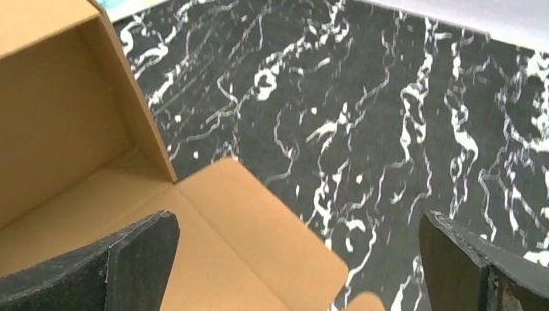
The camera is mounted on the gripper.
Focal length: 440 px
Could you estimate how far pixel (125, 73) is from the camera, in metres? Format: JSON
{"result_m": 0.291}
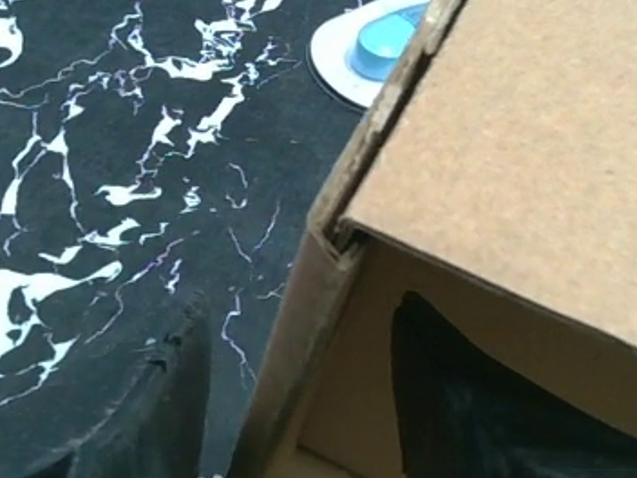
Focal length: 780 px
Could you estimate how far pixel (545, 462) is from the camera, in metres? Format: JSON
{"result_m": 0.073}
